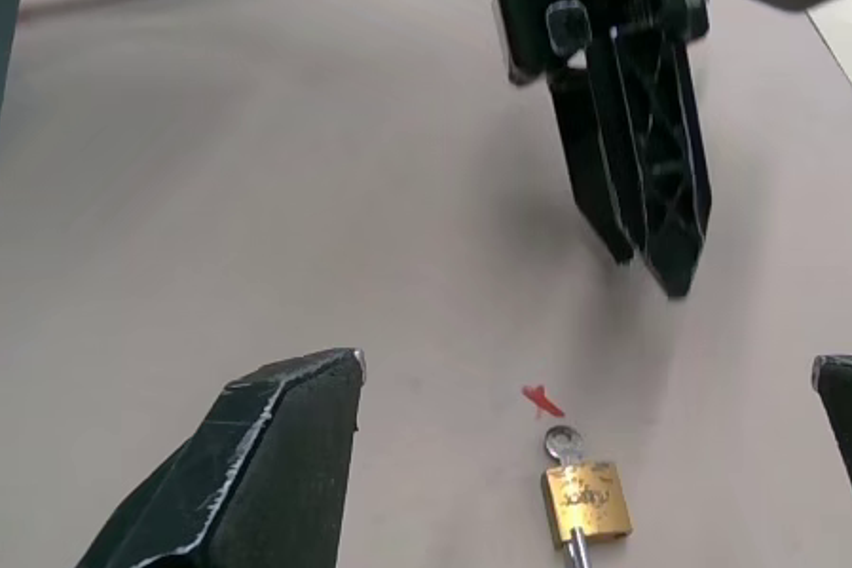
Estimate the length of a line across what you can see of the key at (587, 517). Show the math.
True size ≈ 2.4 cm
Edge pixels: (550, 526), (626, 509)
Size in the image = √((626 - 550)² + (526 - 509)²) = 78 px
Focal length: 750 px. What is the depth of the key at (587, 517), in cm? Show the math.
Depth = focal length × true size / size in the image = 750 × 2.4 / 78 = 23.1 cm
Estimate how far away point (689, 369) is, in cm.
26.3
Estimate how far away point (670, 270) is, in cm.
22.8
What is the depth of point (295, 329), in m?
0.235
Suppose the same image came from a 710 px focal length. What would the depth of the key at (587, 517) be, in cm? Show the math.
Depth = focal length × true size / size in the image = 710 × 2.4 / 78 = 21.8 cm
